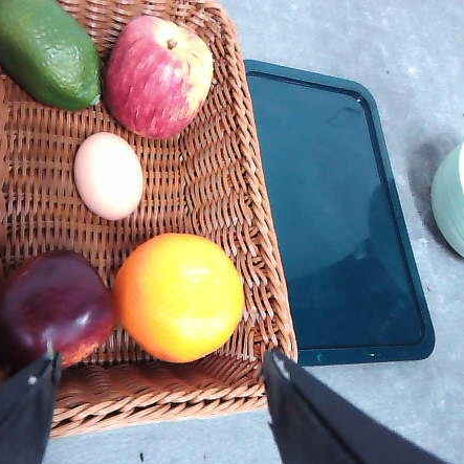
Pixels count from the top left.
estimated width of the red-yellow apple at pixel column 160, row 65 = 6.7 centimetres
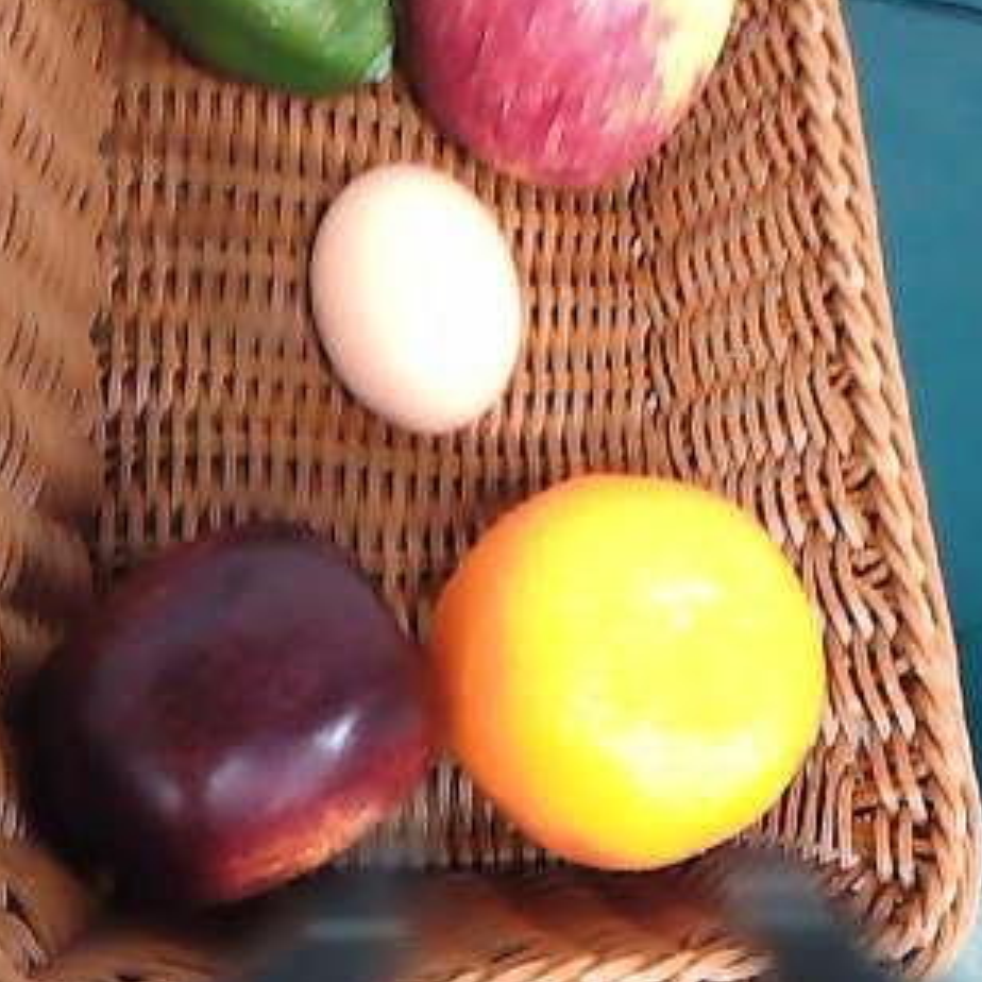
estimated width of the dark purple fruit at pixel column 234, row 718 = 6.6 centimetres
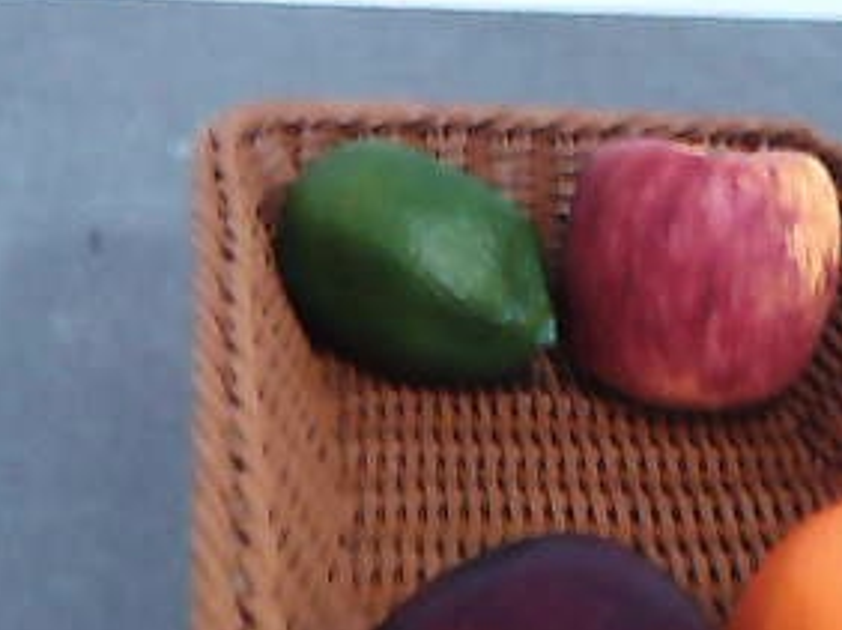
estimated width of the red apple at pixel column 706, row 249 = 6.7 centimetres
